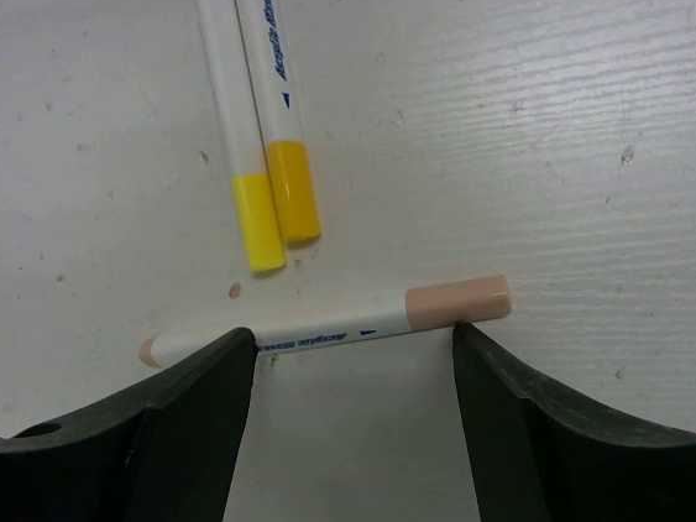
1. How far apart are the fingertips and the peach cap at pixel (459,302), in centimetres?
3.3 cm
